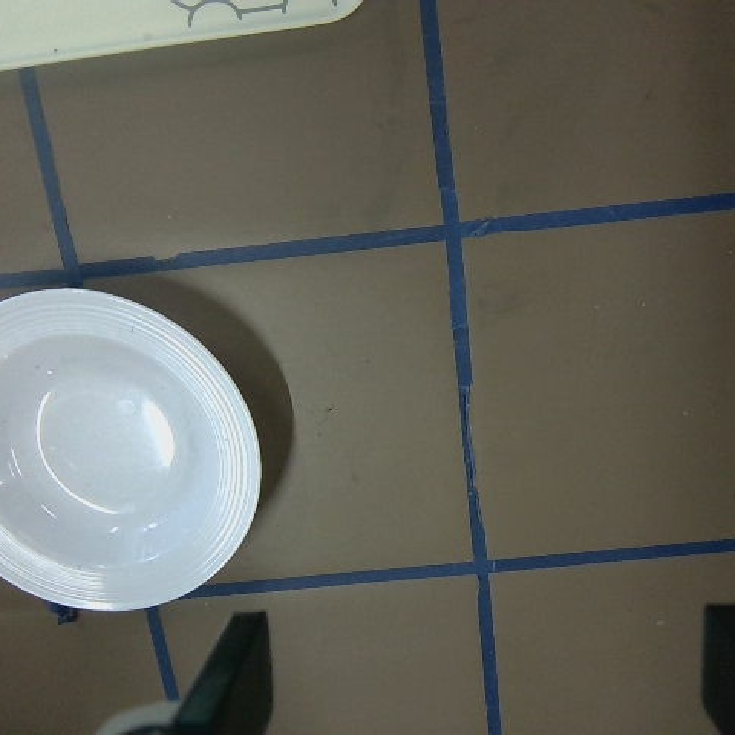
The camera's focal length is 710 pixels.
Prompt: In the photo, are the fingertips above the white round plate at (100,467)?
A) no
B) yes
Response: A

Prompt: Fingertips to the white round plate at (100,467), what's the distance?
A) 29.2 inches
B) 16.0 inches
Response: B

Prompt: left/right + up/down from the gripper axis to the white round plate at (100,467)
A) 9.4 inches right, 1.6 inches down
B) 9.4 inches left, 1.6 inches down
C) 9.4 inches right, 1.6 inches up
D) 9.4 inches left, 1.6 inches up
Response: B

